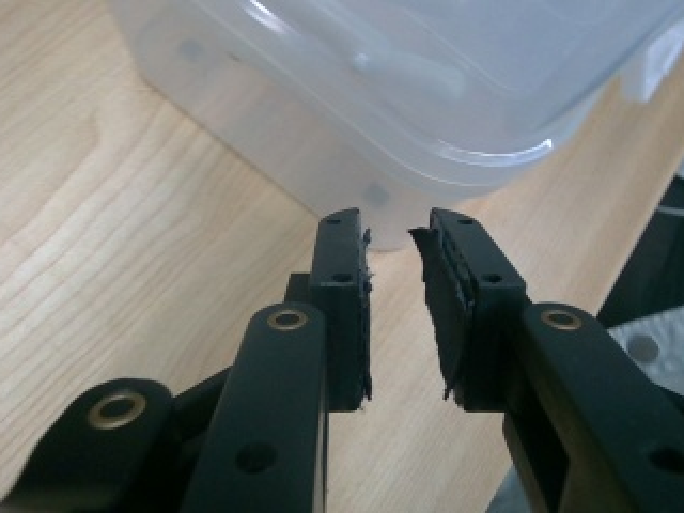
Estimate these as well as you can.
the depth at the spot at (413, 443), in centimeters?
21.0

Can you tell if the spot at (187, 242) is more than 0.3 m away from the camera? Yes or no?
No

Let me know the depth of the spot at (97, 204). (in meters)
0.213

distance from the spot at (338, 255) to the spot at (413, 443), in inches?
5.9

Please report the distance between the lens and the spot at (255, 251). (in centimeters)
21.8

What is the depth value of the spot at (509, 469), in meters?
0.216

